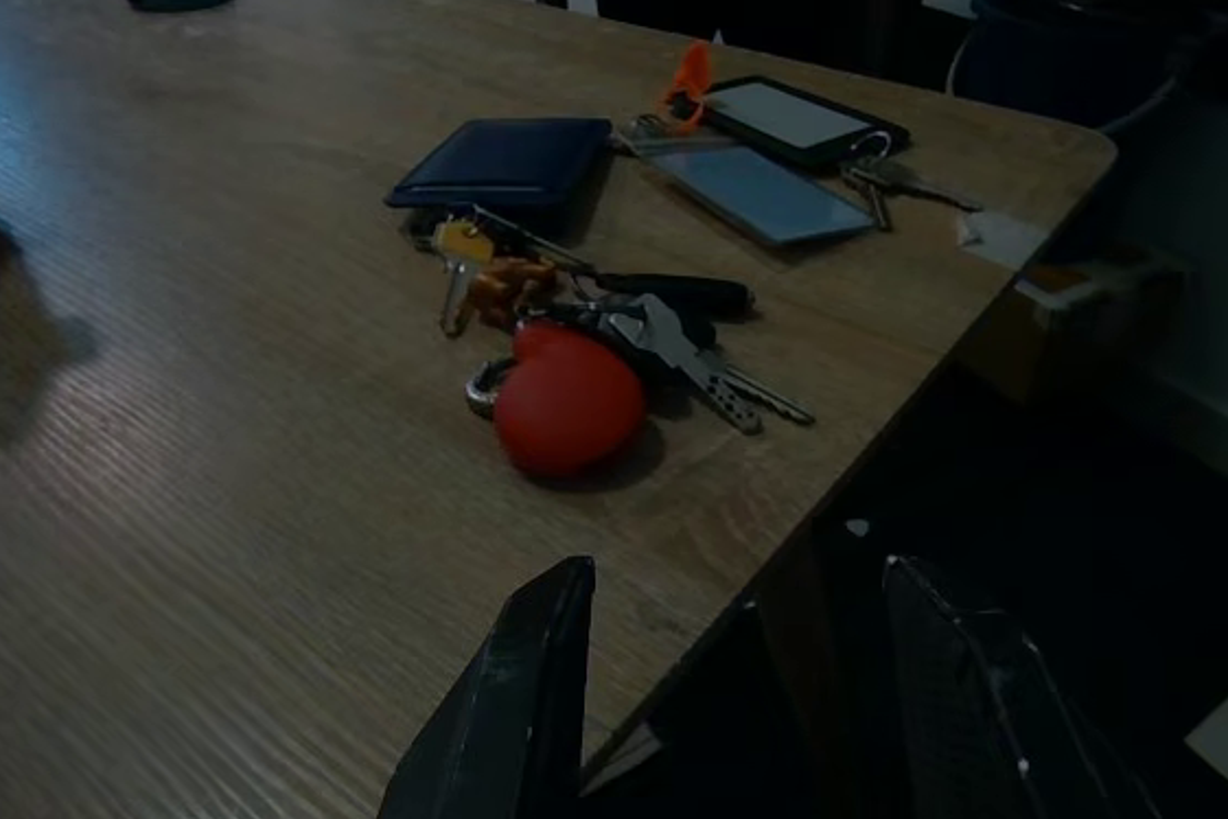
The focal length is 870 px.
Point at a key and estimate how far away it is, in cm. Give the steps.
Position in the image: (655, 333)
Edges: (628, 310), (758, 414)
Apparent size = sqrt((758 - 628)**2 + (414 - 310)**2) = 166 px
Real size ~ 5.3 cm
Depth = focal length * real size / apparent size = 870 * 5.3 / 166 = 27.8 cm
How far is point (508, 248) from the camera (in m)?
0.329
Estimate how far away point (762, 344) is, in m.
0.292
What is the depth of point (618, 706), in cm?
18.8
